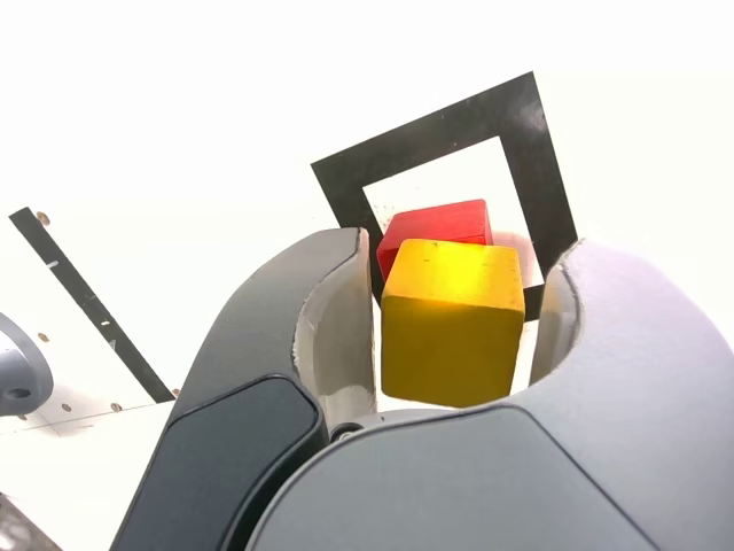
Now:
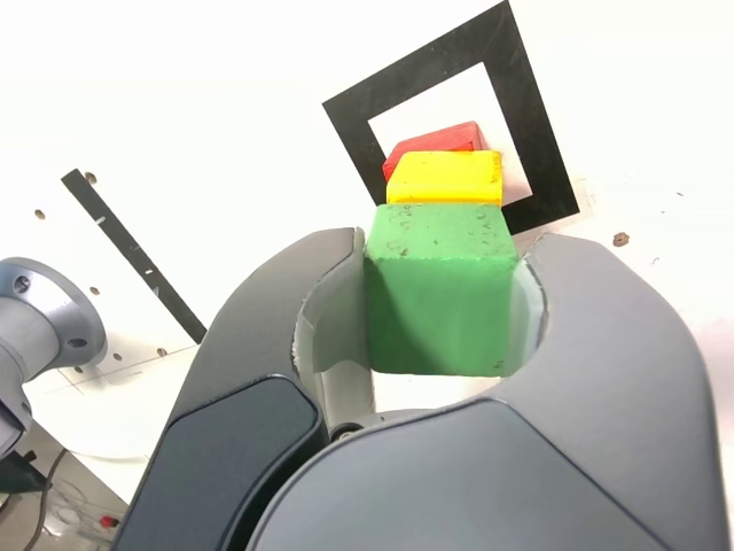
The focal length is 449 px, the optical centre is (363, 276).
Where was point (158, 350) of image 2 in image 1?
[112, 405]
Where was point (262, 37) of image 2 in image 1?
[246, 85]
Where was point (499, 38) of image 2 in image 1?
[519, 112]
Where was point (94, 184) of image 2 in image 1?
[47, 225]
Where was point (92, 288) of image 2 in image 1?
[40, 334]
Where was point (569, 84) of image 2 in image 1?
[595, 169]
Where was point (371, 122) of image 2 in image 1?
[365, 189]
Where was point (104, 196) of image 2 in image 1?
[58, 240]
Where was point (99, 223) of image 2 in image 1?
[50, 267]
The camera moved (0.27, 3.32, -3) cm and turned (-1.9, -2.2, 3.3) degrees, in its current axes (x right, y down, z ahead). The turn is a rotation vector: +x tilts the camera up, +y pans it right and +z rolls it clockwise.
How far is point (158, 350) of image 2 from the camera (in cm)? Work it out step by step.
Same point in image 1: (112, 405)
Lens distortion: small
Without the rotation = (112, 405) rotated by (1.9, 2.2, -3.3) degrees = (143, 400)
Parallax in y = 400 − 350 = 50 px
Pixels from centre = 400 − 276 = 124 px
Depth = (focal length × move down − pixels from centre × move ahead) / parallax = (449 × 3.32 − 124 × (-3)) / 50 = (1490.68 − (-372)) / 50 = 1862.68 / 50 = 37.3 cm
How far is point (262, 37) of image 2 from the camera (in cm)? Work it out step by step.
Same point in image 1: (246, 85)
Lens distortion: small
Without the rotation = (246, 85) rotated by (1.9, 2.2, -3.3) degrees = (251, 76)
Parallax in y = 76 − 37 = 39 px
Pixels from centre = 76 − 276 = -200 px
Depth = (focal length × move down − pixels from centre × move ahead) / parallax = (449 × 3.32 − (-200) × (-3)) / 39 = (1490.68 − 600) / 39 = 890.68 / 39 = 22.8 cm
